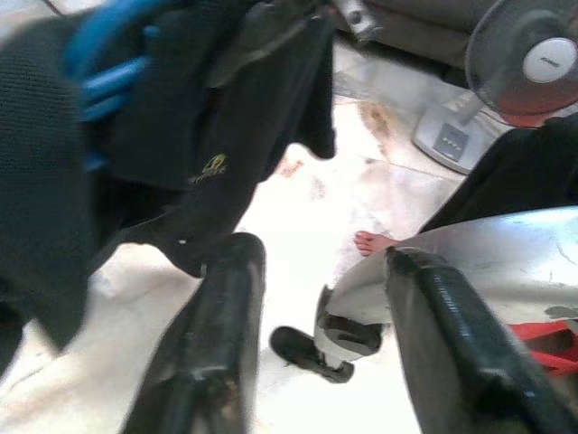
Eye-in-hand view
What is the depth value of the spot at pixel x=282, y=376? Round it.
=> About 0.77 m.
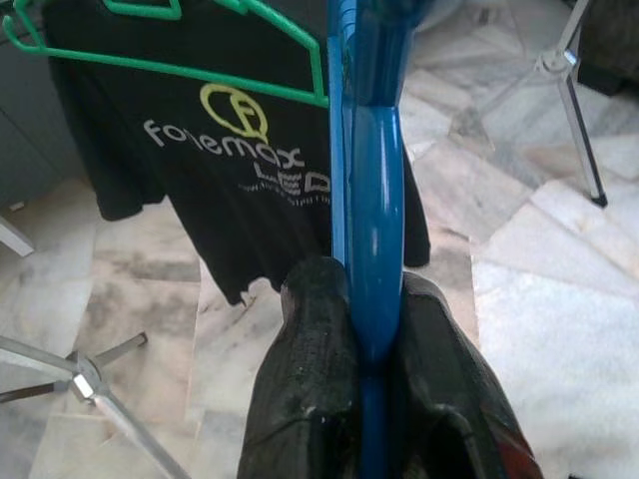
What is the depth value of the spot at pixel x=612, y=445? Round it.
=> About 0.70 m.
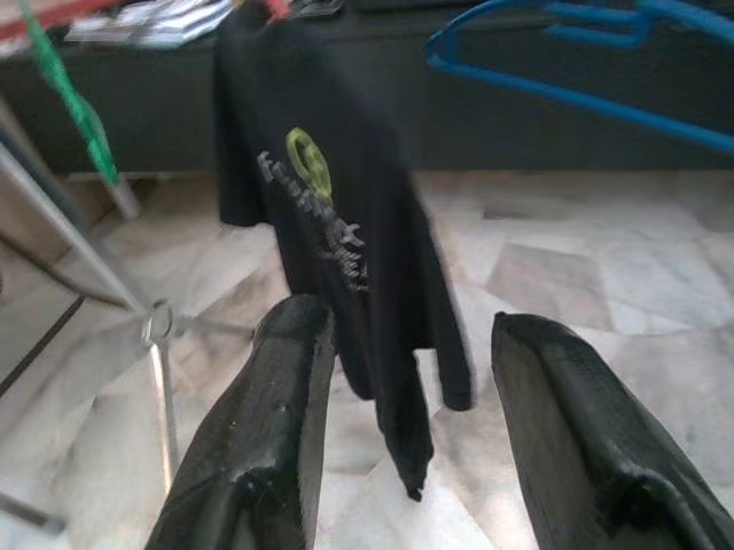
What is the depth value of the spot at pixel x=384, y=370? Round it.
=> About 0.44 m.
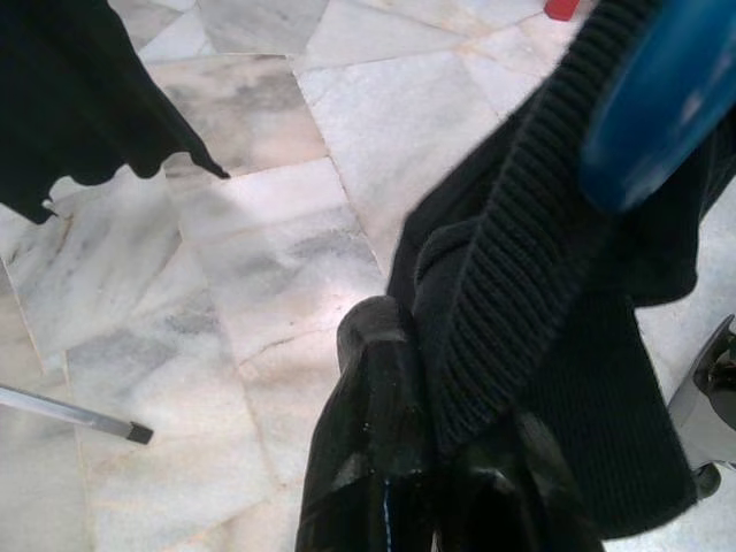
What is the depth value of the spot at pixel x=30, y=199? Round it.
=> About 0.73 m.
